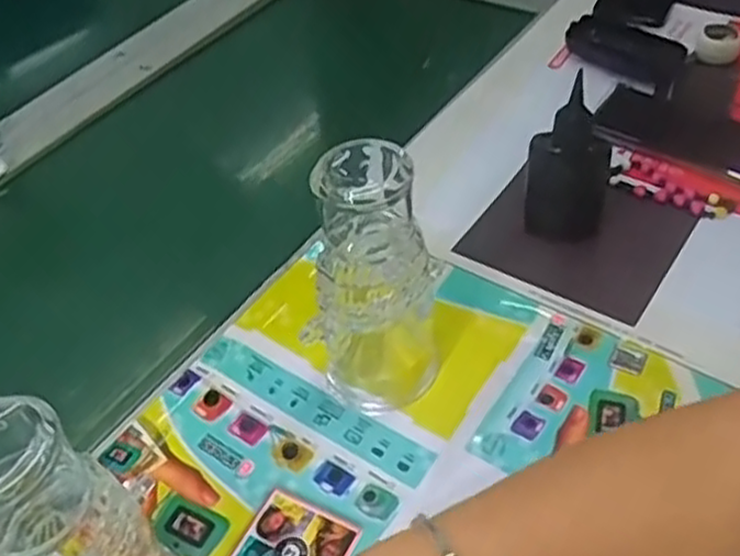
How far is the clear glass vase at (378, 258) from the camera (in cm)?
47.1
